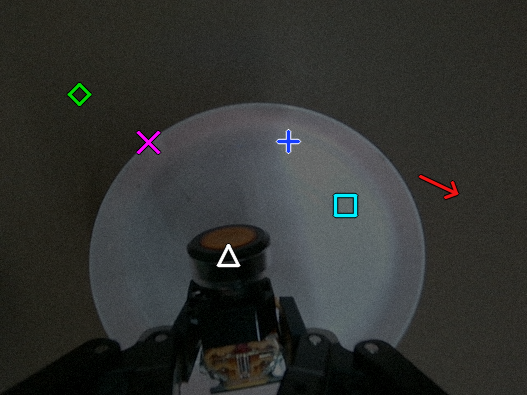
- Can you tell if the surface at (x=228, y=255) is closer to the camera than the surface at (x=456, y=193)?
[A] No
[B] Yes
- [B]
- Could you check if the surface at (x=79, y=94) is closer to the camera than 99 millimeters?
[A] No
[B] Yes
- [A]
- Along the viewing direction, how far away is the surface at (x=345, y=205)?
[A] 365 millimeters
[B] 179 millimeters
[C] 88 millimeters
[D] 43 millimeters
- [B]
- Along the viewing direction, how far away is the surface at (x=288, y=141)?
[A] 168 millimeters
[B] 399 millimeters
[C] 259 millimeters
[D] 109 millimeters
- [A]
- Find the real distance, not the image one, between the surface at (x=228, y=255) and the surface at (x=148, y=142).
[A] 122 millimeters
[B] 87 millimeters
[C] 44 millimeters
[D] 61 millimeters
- [B]
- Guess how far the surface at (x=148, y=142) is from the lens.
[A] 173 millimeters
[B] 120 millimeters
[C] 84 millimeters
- [A]
